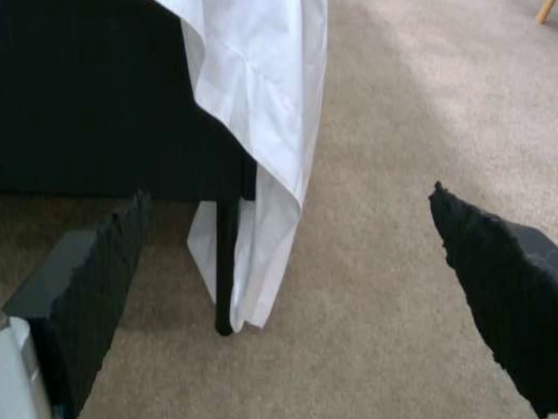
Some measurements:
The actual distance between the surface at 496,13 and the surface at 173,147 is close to 1843 millimeters.
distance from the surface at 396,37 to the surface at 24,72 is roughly 1270 millimeters
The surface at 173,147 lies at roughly 316 millimeters from the camera.
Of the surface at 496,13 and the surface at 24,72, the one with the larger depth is the surface at 496,13.
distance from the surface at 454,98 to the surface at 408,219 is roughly 509 millimeters
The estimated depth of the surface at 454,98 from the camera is 1004 millimeters.
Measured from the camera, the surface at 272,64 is 249 millimeters away.
